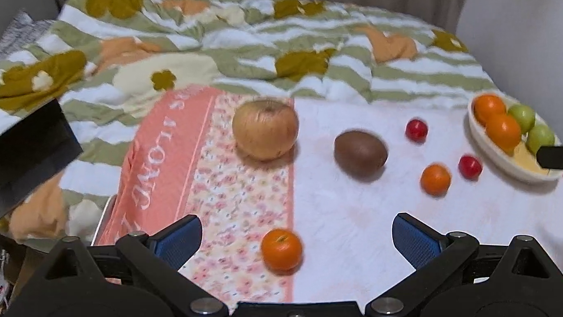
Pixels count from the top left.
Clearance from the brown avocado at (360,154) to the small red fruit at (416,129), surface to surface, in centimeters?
7.5 cm.
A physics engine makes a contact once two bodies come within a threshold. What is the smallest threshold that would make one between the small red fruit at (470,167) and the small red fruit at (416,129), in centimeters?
5.7 cm.
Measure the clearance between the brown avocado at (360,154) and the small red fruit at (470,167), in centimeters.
11.1 cm.
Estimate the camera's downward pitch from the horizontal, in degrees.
47 deg.
